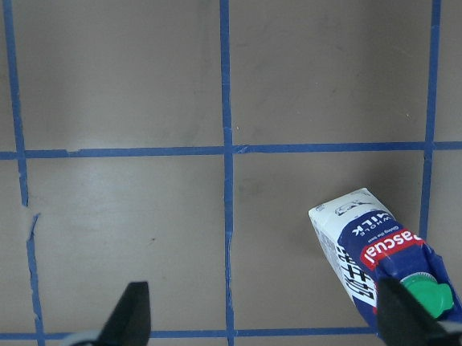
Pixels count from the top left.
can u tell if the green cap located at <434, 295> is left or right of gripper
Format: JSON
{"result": "right"}
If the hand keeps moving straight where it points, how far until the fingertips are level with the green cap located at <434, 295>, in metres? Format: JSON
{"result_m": 0.10}
